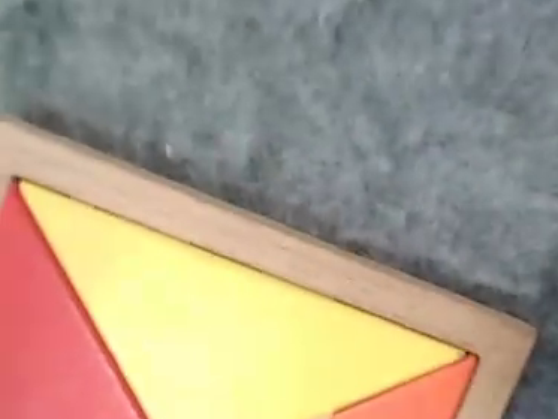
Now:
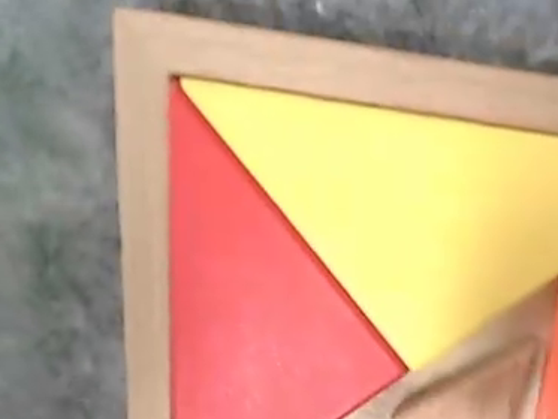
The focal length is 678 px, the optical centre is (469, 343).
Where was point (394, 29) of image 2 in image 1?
[229, 185]
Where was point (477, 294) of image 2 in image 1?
[255, 418]
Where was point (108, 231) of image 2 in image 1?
out of view
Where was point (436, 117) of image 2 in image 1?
[244, 265]
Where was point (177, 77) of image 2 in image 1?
[18, 179]
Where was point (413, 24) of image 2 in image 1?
[247, 185]
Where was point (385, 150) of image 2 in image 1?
[194, 281]
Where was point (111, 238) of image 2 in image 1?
out of view
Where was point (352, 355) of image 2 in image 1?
out of view
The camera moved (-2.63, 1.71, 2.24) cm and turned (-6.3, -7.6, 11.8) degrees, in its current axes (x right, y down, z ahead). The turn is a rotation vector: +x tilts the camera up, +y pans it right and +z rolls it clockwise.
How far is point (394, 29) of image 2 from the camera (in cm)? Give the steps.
In image 1: (229, 185)
Lens distortion: small
Without the rotation = (229, 185) rotated by (6.3, 7.6, -11.8) degrees = (287, 156)
Parallax in y = 156 − 29 = 127 px
Pixels from centre = 156 − 343 = -187 px
Depth = (focal length × move down − pixels from centre × move ahead) / parallax = (678 × 1.71 − (-187) × 2.24) / 127 = (1159.38 − (-418.88)) / 127 = 1578.26 / 127 = 12.4 cm
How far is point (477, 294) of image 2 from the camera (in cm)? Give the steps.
In image 1: (255, 418)
Lens distortion: small
Without the rotation = (255, 418) rotated by (6.3, 7.6, -11.8) degrees = (363, 374)
Parallax in x = 363 − 477 = -114 px
Pixels from centre = 363 − 469 = -106 px
Depth = (focal length × move right − pixels from centre × move ahead) / parallax = (678 × (-2.63) − (-106) × 2.24) / (-114) = (-1783.14 − (-237.44)) / (-114) = -1545.7 / (-114) = 13.6 cm
